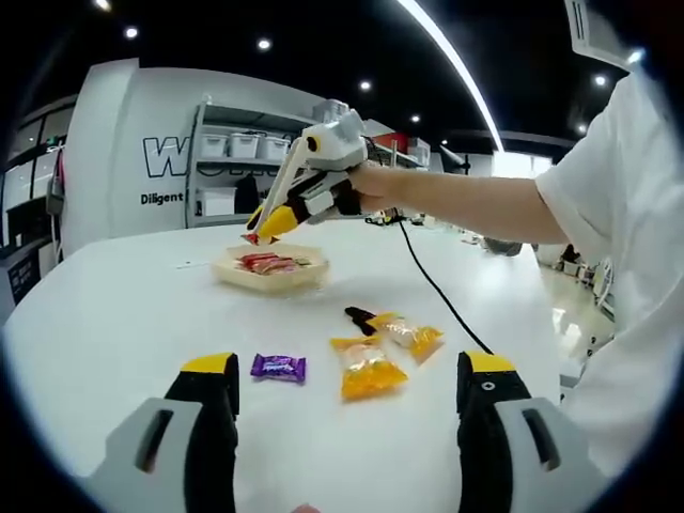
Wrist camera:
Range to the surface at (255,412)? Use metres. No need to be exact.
The camera is 0.12 m from the surface at (255,412).

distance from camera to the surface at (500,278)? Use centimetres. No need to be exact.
Around 45 cm.

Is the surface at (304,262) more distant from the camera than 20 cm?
Yes

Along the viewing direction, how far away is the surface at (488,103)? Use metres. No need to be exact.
Estimated at 2.43 m.

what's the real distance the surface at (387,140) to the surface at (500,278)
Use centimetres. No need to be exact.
Just about 388 cm.

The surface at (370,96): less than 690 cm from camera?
Yes

